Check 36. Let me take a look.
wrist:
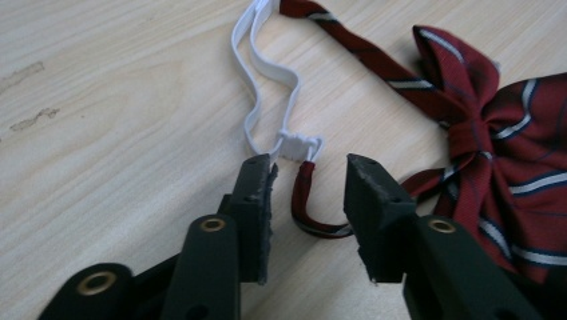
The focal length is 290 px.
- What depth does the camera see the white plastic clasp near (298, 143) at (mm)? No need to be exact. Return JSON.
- {"answer_mm": 120}
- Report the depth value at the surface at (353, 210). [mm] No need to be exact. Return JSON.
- {"answer_mm": 91}
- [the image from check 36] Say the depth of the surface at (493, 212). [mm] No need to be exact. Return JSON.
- {"answer_mm": 117}
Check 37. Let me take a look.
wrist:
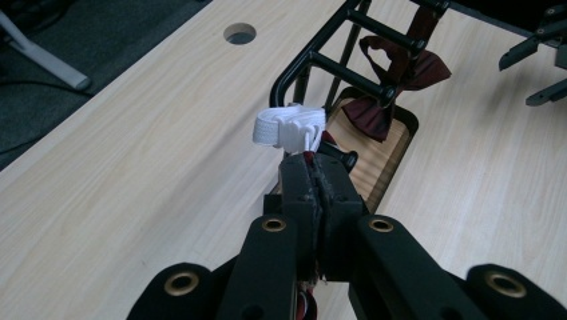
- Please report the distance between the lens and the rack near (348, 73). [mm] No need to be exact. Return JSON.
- {"answer_mm": 155}
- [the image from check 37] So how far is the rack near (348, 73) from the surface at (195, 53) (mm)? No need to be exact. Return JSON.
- {"answer_mm": 328}
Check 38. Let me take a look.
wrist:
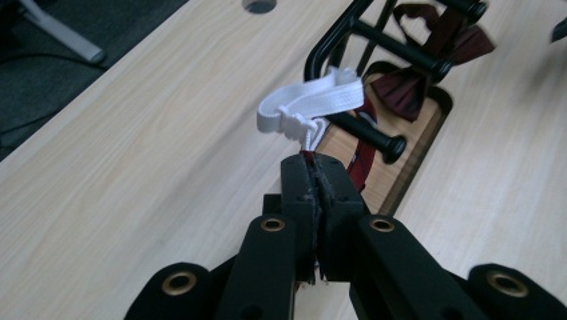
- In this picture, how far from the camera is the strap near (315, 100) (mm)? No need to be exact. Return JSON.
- {"answer_mm": 101}
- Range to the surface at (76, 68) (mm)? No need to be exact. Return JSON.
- {"answer_mm": 1230}
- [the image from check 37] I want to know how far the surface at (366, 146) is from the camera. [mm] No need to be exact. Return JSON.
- {"answer_mm": 344}
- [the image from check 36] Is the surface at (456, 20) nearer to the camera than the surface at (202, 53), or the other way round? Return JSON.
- {"answer": "surface at (202, 53)"}
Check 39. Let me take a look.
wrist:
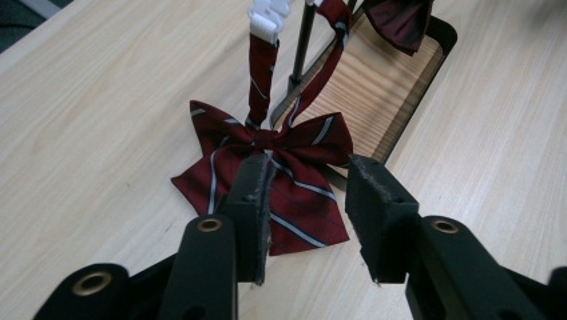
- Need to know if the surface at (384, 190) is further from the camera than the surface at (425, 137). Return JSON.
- {"answer": false}
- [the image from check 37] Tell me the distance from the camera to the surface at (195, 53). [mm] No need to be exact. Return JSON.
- {"answer_mm": 420}
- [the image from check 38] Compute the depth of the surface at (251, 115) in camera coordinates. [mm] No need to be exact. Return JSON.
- {"answer_mm": 337}
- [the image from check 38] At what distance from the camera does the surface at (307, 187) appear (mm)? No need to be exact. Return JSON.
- {"answer_mm": 86}
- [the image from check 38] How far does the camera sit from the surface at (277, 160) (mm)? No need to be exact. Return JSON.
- {"answer_mm": 315}
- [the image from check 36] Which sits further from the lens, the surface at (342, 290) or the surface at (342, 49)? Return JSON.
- {"answer": "surface at (342, 49)"}
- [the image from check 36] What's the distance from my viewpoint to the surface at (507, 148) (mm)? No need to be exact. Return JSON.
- {"answer_mm": 133}
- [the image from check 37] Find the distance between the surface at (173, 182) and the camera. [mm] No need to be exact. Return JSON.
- {"answer_mm": 326}
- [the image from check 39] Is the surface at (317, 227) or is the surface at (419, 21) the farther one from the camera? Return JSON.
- {"answer": "surface at (419, 21)"}
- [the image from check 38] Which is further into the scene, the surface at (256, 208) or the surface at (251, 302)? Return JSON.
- {"answer": "surface at (256, 208)"}
